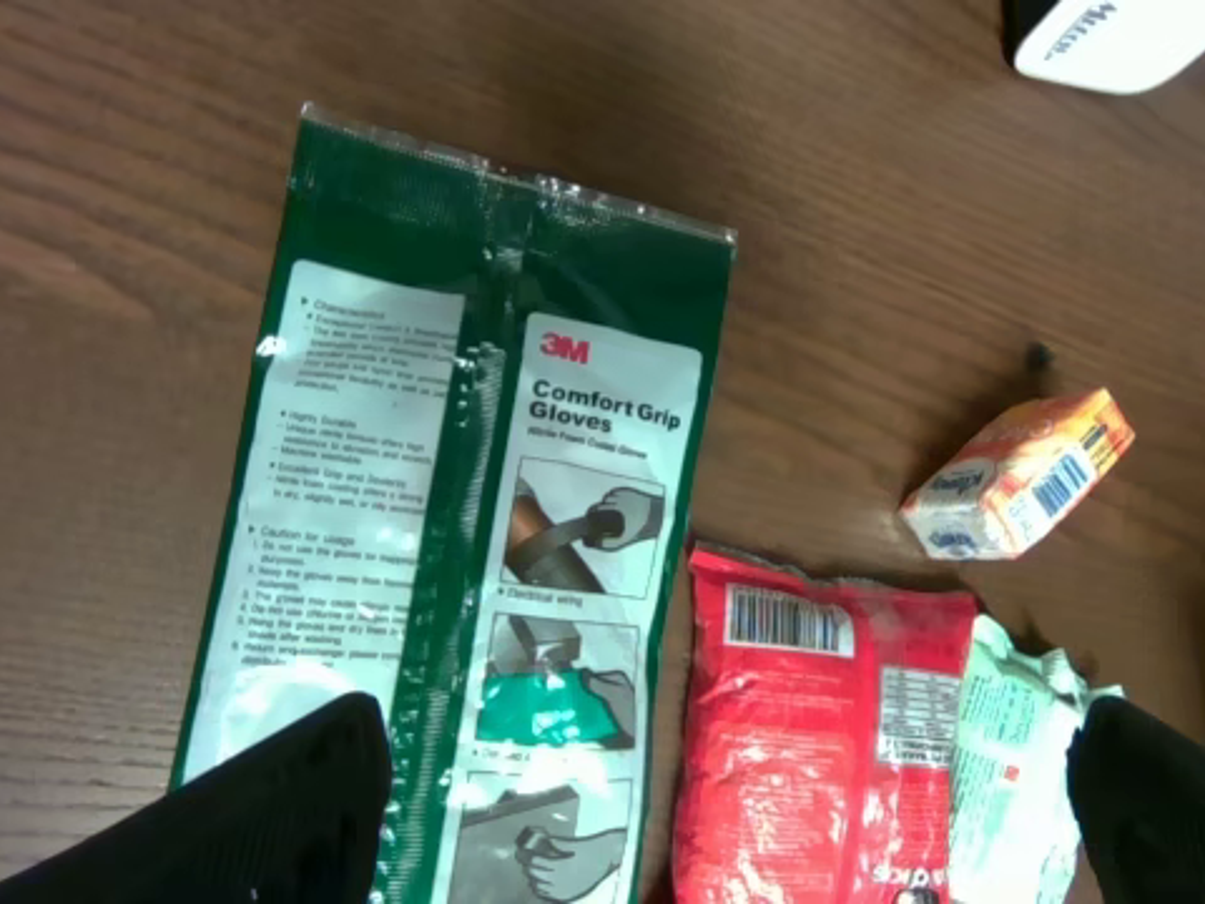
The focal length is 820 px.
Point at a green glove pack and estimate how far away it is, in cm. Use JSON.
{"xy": [485, 342], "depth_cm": 25.4}
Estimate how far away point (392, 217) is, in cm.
24.6
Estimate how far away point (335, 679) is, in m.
0.233
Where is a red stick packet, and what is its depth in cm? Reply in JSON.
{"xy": [822, 719], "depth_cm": 26.3}
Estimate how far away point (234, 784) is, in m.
0.070
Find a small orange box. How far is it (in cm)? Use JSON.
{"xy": [1015, 478], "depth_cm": 27.6}
